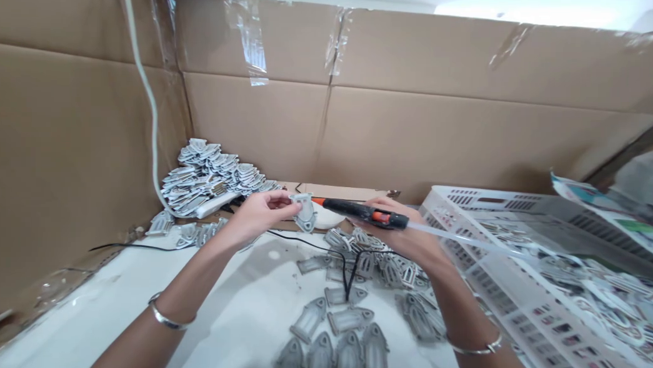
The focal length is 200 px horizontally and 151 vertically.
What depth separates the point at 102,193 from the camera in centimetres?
31.7

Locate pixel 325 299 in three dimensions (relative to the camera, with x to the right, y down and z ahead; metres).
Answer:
(-0.004, 0.267, 0.372)

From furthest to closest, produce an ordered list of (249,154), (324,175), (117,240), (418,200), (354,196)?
(354,196) > (418,200) > (324,175) > (249,154) > (117,240)

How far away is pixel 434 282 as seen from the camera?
269 mm

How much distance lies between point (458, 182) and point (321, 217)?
0.454m

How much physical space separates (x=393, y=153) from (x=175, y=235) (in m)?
0.624

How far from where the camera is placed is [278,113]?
0.477 meters

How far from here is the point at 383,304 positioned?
389 millimetres

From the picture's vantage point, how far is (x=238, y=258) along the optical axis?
419mm

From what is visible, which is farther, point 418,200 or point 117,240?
point 418,200

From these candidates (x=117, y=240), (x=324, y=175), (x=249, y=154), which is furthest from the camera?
(x=324, y=175)

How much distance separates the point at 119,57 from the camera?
0.263 meters

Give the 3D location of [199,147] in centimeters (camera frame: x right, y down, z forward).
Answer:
(-32.2, -12.4, 45.3)

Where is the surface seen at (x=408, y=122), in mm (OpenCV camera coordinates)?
(209, -212, 520)

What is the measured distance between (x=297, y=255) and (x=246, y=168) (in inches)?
12.40

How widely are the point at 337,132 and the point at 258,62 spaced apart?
27.9 centimetres

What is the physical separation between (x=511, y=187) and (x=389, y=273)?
564 mm

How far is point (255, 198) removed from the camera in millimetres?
259

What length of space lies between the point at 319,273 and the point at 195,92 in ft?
2.037

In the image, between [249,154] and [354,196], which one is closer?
[249,154]

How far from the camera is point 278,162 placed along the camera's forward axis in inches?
22.74

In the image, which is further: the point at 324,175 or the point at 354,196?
the point at 354,196

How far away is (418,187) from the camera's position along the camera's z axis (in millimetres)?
677
